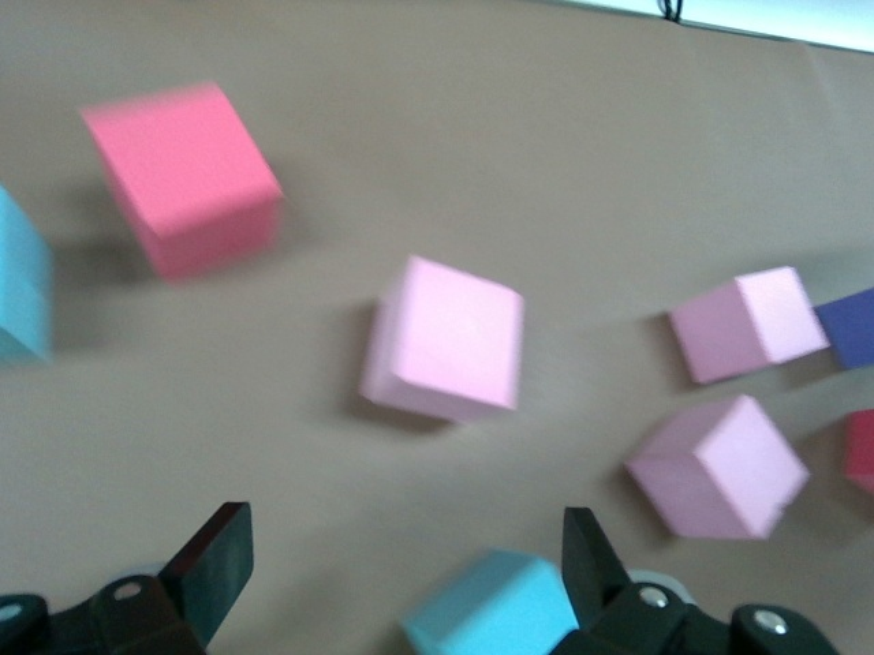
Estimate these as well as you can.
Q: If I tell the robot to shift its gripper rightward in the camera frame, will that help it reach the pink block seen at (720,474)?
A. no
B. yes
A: B
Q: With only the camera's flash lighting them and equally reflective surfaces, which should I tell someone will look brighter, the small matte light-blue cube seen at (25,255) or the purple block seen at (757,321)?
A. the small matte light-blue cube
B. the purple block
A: A
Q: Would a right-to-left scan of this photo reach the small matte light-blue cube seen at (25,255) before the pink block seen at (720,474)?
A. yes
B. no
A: B
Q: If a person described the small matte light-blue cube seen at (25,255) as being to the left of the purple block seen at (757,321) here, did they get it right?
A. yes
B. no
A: A
